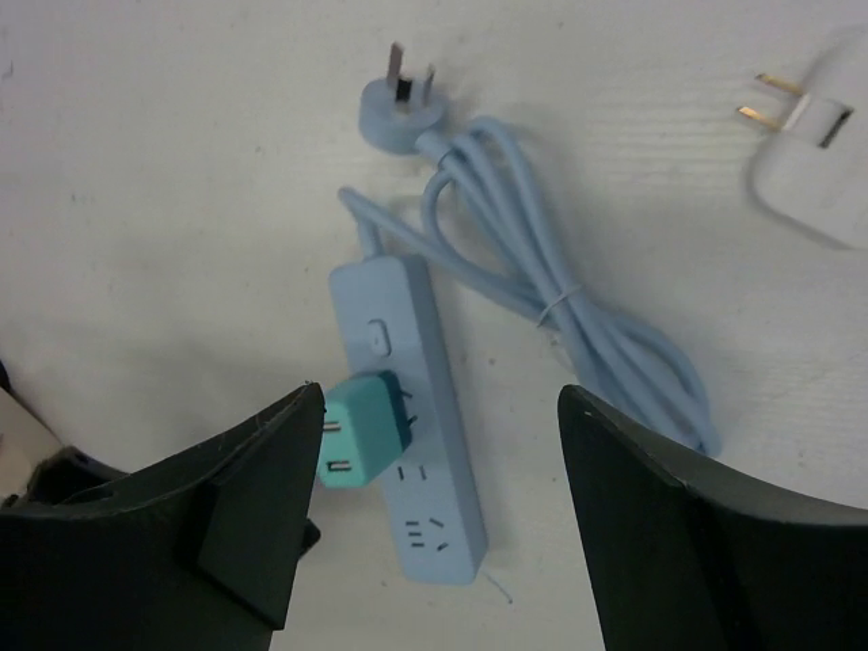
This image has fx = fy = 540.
**With the camera looking straight north, which compass direction, east or west, leads from the long light-blue power strip toward the white plug?**
east

**If the gripper's shell got scuffed by the white plug, which side, left or right in the camera's view, would the scuff most likely be on?**
right

